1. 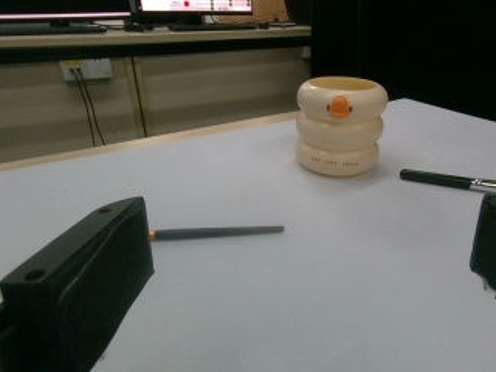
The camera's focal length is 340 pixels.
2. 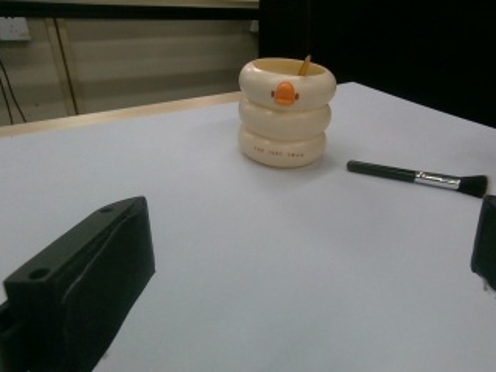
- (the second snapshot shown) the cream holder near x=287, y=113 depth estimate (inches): 13
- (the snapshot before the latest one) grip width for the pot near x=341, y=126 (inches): 4
